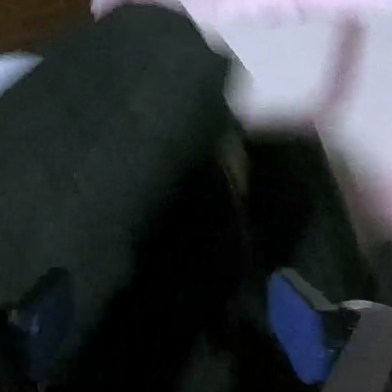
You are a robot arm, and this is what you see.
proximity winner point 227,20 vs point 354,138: point 354,138
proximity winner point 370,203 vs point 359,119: point 370,203
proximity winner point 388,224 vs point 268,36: point 388,224
